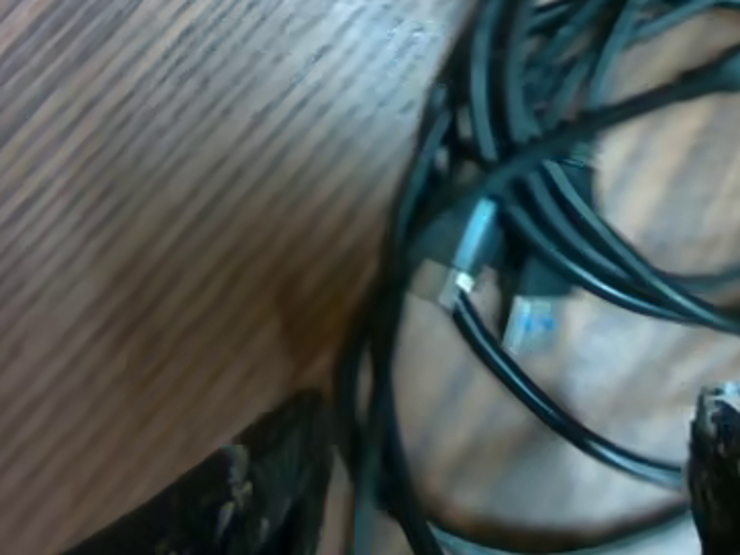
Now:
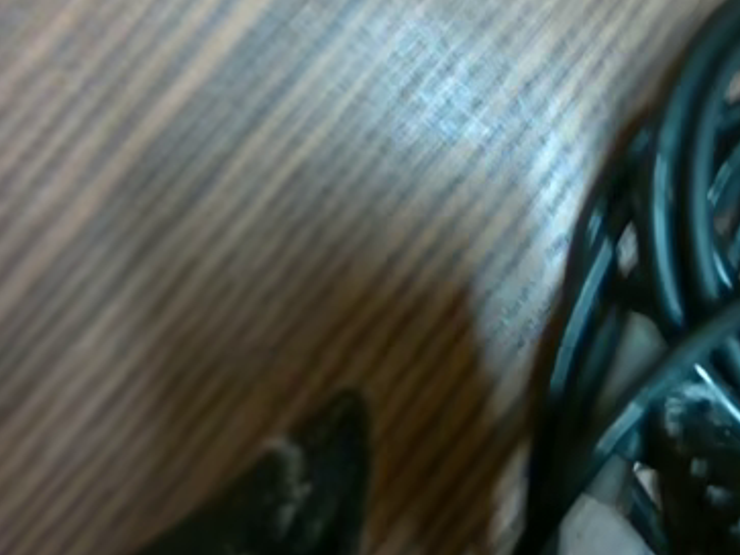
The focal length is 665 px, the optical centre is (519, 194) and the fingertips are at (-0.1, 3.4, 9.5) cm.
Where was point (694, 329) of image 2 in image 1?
[503, 163]
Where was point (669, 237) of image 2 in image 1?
[488, 94]
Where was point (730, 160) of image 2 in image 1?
[551, 45]
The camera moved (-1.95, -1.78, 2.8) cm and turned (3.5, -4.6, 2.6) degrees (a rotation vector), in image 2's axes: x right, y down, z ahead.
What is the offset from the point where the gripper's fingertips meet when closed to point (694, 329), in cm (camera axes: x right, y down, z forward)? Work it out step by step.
Same point in image 1: (503, 163)
Lens distortion: small
Corrected for the turn = (503, 163) rotated by (-3.5, 4.6, -2.6) degrees = (556, 203)
Disparity in x = 556 − 694 = -138 px
Pixels from centre = 556 − 519 = 37 px
Depth = (focal length × move right − pixels from centre × move ahead) ÷ disparity = (665 × (-1.95) − 37 × 2.8) ÷ (-138) = (-1296.75 − 103.6) ÷ (-138) = -1400.35 ÷ (-138) = 10.1 cm
Right of the camera = (x − centre x) × depth ÷ focal length = (694 − 519) × 10.1 ÷ 665 = 2.7 cm
Down from the camera = (y − centre y) × depth ÷ focal length = (329 − 194) × 10.1 ÷ 665 = 2.1 cm
Offset = (right, down, depth) − fingertips = (2.7, 2.1, 10.1) − (-0.1, 3.4, 9.5) = (2.8, -1.3, 0.6) cm
If I closed now, would that point be between the fingertips? maybe
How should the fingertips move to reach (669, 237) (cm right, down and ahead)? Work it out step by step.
Same point in image 1: (488, 94)
Lens distortion: small
Corrected for the turn = (488, 94) rotated by (-3.5, 4.6, -2.6) degrees = (538, 136)
Disparity in x = 538 − 669 = -131 px
Pixels from centre = 538 − 519 = 19 px
Depth = (focal length × move right − pixels from centre × move ahead) ÷ disparity = (665 × (-1.95) − 19 × 2.8) ÷ (-131) = (-1296.75 − 53.2) ÷ (-131) = -1349.95 ÷ (-131) = 10.3 cm
Right of the camera = (x − centre x) × depth ÷ focal length = (669 − 519) × 10.3 ÷ 665 = 2.3 cm
Down from the camera = (y − centre y) × depth ÷ focal length = (237 − 194) × 10.3 ÷ 665 = 0.7 cm
Offset = (right, down, depth) − fingertips = (2.3, 0.7, 10.3) − (-0.1, 3.4, 9.5) = (2.4, -2.7, 0.8) cm
If I closed now, would that point be between the fingertips? no
